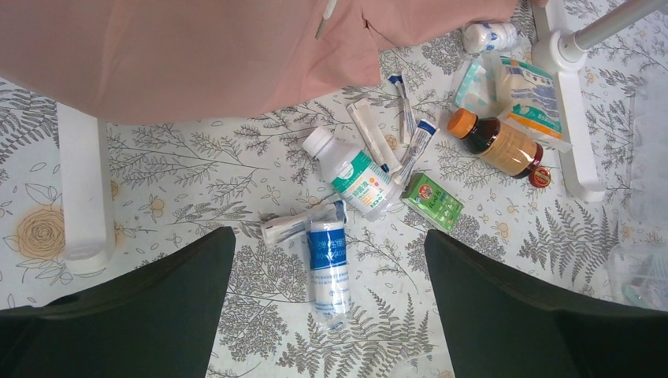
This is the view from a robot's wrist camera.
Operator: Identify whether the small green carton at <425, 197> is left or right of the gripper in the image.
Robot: right
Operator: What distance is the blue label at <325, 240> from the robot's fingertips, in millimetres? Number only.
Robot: 152
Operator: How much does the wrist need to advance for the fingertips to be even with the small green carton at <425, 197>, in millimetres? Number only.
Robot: 137
